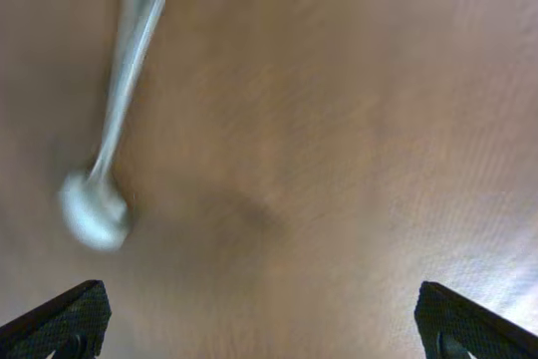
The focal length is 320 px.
The axial distance from the jaws to the metal spoon at pixel 94,203 is 8.5 cm.
In the photo, the metal spoon at pixel 94,203 is found to the left of the gripper.
